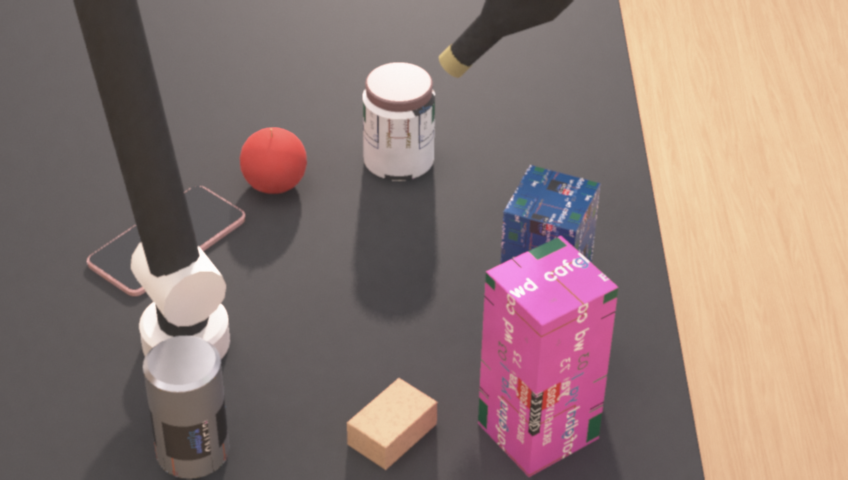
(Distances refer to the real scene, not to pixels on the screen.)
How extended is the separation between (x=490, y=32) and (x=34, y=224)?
521 millimetres

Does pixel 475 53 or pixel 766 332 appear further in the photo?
pixel 766 332

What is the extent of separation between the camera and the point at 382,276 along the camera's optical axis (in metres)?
1.656

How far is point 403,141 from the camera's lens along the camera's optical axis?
1.723 meters

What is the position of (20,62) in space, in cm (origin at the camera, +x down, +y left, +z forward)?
(-20.8, 47.4, 191.7)

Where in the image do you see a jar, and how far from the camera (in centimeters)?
(398, 121), 170.5 centimeters

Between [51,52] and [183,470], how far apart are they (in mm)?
685

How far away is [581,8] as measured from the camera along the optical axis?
6.610 ft

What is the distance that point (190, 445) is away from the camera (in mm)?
1424

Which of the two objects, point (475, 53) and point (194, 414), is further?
point (475, 53)

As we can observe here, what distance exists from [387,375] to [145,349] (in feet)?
0.759

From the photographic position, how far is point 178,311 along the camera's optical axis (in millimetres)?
1496

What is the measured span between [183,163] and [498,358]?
52.1cm

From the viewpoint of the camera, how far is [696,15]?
348.6 cm

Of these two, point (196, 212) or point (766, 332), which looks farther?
point (766, 332)

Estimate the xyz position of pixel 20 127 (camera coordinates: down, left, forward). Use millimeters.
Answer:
(-126, 451, 1827)

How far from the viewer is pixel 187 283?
1481 mm

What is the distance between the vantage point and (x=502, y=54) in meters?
1.941
